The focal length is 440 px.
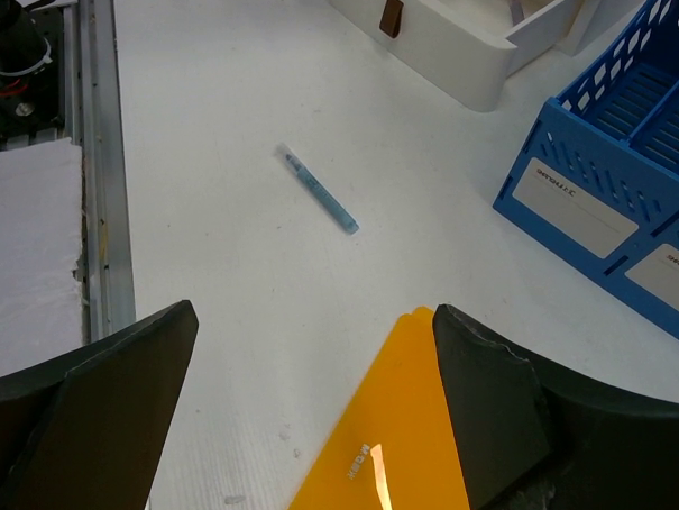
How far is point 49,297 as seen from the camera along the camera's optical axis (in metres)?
0.368

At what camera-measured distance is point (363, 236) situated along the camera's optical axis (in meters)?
0.393

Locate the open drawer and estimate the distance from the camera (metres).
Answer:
(456, 46), 0.423 metres

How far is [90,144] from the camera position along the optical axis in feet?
1.516

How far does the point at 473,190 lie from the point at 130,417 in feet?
1.216

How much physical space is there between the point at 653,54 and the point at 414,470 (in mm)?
478

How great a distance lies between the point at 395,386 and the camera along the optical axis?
1.080 ft

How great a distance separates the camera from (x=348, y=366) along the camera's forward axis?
13.32 inches

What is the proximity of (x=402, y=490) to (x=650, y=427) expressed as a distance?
0.925 feet

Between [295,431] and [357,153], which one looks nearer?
[295,431]

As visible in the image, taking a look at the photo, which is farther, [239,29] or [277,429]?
[239,29]

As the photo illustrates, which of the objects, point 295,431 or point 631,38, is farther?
point 631,38

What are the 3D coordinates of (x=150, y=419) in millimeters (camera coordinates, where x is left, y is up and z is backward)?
(50, -44, -114)

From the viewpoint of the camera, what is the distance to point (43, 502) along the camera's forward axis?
2.85 inches

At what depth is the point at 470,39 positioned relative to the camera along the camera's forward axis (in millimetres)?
406

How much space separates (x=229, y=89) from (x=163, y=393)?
1.411ft

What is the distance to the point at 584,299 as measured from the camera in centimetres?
36.1

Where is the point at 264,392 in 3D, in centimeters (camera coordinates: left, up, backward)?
(5.7, -10.5, -33.0)
